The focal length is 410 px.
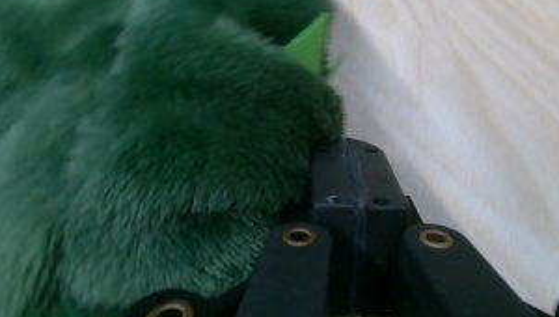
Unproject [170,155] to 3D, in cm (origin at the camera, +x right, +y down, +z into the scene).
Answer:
(-2.2, -0.1, 8.5)

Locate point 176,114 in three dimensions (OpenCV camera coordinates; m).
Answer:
(-0.022, -0.010, 0.088)

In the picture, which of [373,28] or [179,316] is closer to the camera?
[179,316]

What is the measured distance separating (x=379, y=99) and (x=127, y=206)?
0.305 ft

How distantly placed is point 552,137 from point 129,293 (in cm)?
12.8

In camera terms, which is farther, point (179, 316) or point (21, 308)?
point (21, 308)

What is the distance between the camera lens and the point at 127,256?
82 millimetres

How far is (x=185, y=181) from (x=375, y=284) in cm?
4.2

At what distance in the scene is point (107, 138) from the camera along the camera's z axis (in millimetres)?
89

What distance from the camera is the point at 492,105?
13.2cm

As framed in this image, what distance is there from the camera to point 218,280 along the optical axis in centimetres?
8.1

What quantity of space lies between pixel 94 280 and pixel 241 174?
0.035 meters

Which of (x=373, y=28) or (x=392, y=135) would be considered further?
(x=373, y=28)

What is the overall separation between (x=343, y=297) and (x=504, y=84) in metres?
0.100

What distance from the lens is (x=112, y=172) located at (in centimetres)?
8.5

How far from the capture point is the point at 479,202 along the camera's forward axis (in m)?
0.120

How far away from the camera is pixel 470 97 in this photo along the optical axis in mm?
134

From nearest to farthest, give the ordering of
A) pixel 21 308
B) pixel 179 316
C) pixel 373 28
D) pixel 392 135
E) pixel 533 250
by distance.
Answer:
pixel 179 316, pixel 21 308, pixel 533 250, pixel 392 135, pixel 373 28

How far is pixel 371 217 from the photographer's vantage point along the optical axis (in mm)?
74

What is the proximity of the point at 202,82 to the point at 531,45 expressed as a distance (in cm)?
12.0

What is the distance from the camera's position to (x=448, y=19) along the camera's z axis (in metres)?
0.150

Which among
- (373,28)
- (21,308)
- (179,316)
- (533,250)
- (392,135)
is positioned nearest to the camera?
(179,316)

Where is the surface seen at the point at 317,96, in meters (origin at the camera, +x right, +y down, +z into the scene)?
(0.009, -0.015, 0.097)
